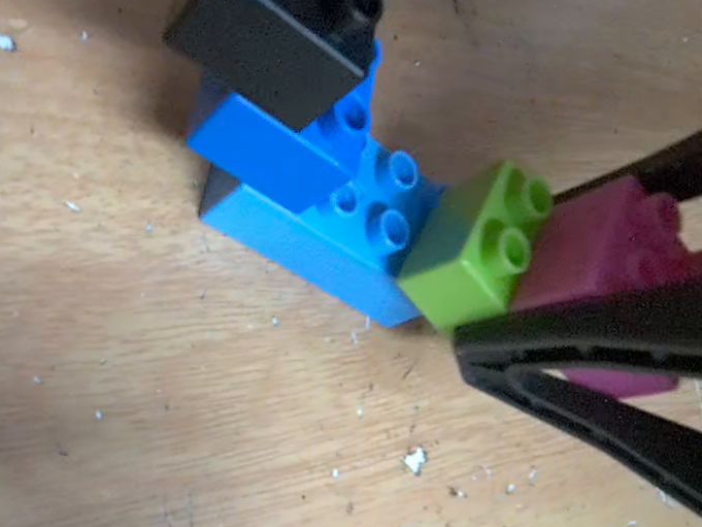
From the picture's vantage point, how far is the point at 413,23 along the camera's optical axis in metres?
0.249

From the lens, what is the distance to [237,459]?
157mm

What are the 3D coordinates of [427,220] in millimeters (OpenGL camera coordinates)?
(17, 9, -191)

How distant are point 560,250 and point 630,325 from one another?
0.031 m

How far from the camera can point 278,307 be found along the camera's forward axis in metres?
0.178

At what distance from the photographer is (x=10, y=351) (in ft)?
0.415

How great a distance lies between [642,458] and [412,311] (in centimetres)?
6.0

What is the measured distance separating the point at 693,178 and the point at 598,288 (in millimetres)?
43

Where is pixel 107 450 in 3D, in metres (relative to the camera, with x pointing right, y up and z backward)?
(-0.050, -0.036, -0.135)

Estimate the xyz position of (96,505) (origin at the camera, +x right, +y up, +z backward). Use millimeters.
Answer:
(-51, -46, -129)

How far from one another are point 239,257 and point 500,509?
0.107 meters

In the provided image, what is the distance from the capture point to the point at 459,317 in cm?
17.9

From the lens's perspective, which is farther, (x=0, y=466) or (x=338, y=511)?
(x=338, y=511)

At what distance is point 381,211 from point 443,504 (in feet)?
0.256

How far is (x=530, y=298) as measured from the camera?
168 millimetres

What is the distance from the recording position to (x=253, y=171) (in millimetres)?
154

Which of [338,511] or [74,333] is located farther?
[338,511]

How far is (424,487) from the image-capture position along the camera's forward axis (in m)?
0.196

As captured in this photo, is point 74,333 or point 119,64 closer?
point 74,333

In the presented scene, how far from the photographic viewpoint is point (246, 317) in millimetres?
170

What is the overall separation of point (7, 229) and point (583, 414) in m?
0.130
